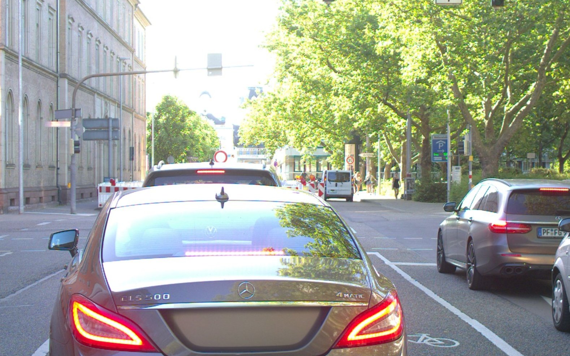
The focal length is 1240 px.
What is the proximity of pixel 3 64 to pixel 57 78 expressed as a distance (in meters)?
9.59

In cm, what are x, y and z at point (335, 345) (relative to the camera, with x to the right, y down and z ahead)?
(23, 77, 573)

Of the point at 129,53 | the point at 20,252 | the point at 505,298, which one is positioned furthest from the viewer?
the point at 129,53

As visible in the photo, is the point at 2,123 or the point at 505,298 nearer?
the point at 505,298

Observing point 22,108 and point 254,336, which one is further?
point 22,108

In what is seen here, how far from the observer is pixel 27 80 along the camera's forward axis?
46.9 meters

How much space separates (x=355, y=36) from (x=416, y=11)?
17011 mm

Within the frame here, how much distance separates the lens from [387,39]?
65518 millimetres

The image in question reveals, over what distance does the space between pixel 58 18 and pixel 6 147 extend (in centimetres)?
1120

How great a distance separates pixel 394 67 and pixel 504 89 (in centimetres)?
1304

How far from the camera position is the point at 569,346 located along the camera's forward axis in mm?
11177

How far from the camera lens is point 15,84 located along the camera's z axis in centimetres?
4441

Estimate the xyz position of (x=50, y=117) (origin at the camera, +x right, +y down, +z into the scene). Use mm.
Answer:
(-10004, -2563, 52611)

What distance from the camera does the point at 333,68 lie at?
73221mm

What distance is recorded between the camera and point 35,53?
49.6 m

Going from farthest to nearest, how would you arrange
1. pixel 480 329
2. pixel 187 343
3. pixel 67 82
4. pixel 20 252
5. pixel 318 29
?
1. pixel 318 29
2. pixel 67 82
3. pixel 20 252
4. pixel 480 329
5. pixel 187 343

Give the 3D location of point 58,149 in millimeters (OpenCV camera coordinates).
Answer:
(-9867, -1250, 53782)

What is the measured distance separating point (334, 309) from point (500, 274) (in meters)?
10.2

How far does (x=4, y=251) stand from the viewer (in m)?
24.4

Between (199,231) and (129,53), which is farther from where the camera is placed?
(129,53)

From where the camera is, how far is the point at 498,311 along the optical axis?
14012 mm

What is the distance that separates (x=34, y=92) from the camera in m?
48.5

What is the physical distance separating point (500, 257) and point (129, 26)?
214ft
